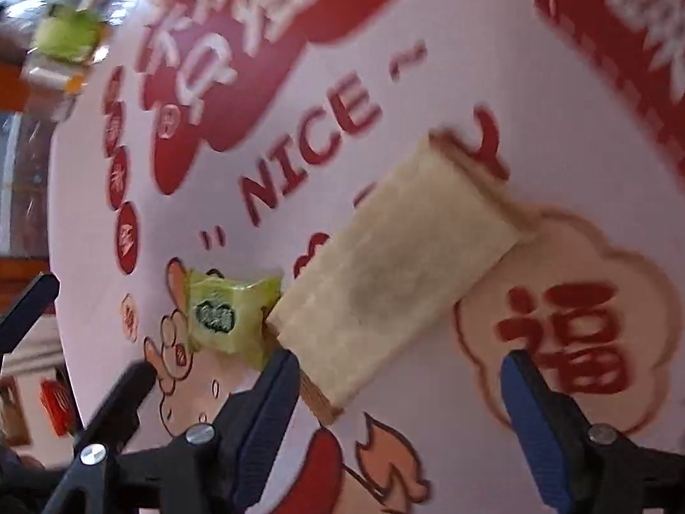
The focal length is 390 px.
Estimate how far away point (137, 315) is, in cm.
25.3
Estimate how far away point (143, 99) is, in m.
0.273
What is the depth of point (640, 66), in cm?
11.4
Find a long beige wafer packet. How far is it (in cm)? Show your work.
Position in the image: (435, 224)
Edges: (342, 230), (430, 323)
Size in the image = √((430 - 342)² + (323 - 230)²) = 128 px
Real size ≈ 4.8 cm
Distance = focal length × real size / size in the image = 390 × 4.8 / 128 = 14.6 cm
